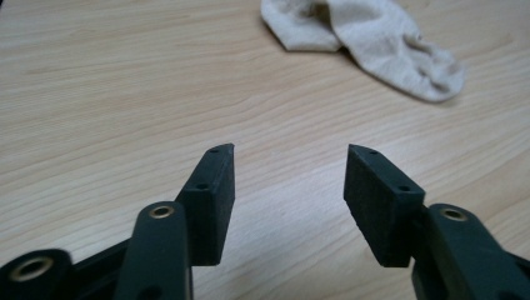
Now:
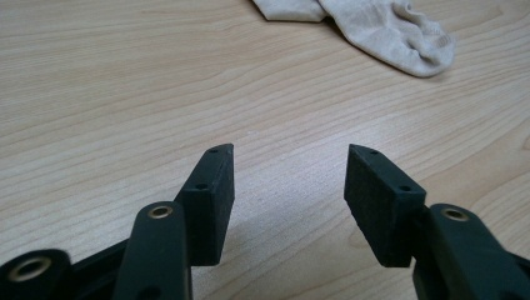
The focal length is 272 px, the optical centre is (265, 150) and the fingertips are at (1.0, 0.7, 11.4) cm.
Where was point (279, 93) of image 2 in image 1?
[300, 117]
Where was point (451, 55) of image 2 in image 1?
[461, 82]
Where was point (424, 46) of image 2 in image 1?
[435, 74]
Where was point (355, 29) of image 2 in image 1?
[369, 58]
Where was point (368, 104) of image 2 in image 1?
[382, 127]
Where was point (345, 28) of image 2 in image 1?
[360, 57]
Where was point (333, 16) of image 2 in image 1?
[348, 47]
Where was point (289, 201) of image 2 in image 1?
[310, 216]
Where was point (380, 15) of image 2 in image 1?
[392, 45]
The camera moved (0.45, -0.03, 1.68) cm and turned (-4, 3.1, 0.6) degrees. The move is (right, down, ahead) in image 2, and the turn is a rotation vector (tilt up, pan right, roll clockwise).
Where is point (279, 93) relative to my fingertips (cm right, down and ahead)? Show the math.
Match in image 1: (300, 117)
Lens distortion: small
Corrected for the turn = (300, 117) rotated by (4, -3.1, -0.6) degrees = (285, 97)
Shift in x = 285 − 279 = 6 px, too small to triangulate
Estimated depth ≈ 17.6 cm
Right of the camera = (x − centre x) × depth ÷ focal length = (279 − 265) × 17.6 ÷ 272 = 0.9 cm
Down from the camera = (y − centre y) × depth ÷ focal length = (93 − 150) × 17.6 ÷ 272 = -3.7 cm
From the fingertips = (right, down, depth) − fingertips = (0.9, -3.7, 17.6) − (1.0, 0.7, 11.4) = (-0.1, -4.4, 6.2) cm
Between the fingers? no
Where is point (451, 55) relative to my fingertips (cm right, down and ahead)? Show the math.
Match in image 1: (461, 82)
Lens distortion: small
Corrected for the turn = (461, 82) rotated by (4, -3.1, -0.6) degrees = (442, 62)
Shift in x = 442 − 451 = -9 px, too small to triangulate
Estimated depth ≈ 19.7 cm
Right of the camera ≈ 13.7 cm
Down from the camera ≈ -6.9 cm
From the fingertips = (right, down, depth) − fingertips = (13.7, -6.9, 19.7) − (1.0, 0.7, 11.4) = (12.7, -7.6, 8.3) cm
Between the fingers? no
